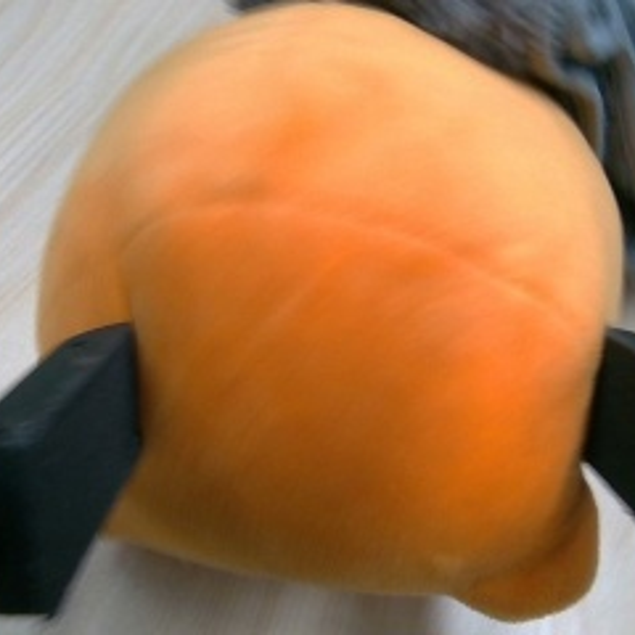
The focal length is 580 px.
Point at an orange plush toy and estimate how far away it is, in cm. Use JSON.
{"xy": [342, 231], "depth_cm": 8.1}
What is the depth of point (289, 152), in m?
0.086
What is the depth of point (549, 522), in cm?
8.7
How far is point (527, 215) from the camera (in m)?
0.085
